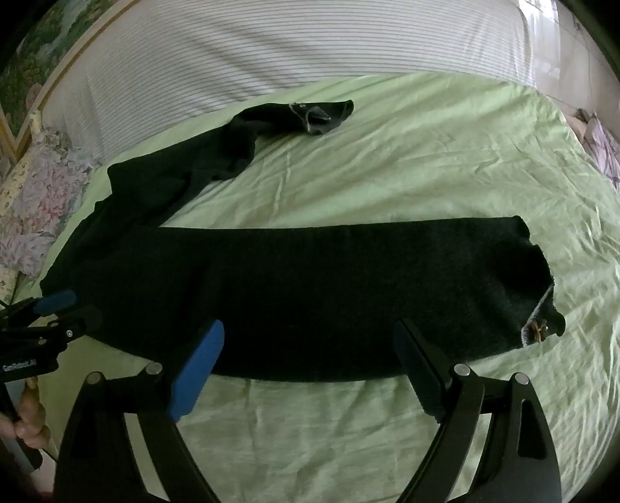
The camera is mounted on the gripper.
Query: Depth reading at the striped cover @ <271, 50>? No need to be exact.
Result: approximately 12 inches
Query: Can you estimate how far point <181, 118> is from the striped cover @ <271, 50>? No need to be exact.
Result: approximately 9 inches
Query: Judging from the image, how far is point <302, 134> from point <412, 325>? No need to be exact.
Result: approximately 11 inches
Query: Estimate how far from the lens point <147, 262> is. No need to be exact.
Result: approximately 8 inches
Query: Let me check the distance from point <191, 173> to point <362, 374>. No need to be exact.
Result: approximately 11 inches
Query: does point <302, 134> sit closer to the lens than point <326, 195> does
(yes/no)
Result: no
Query: How far away from the viewer does point <362, 374> sit? No need to be exact.
Result: approximately 5 inches
Query: How far back from the lens is point <181, 118>? No need to be exact.
Result: approximately 15 inches
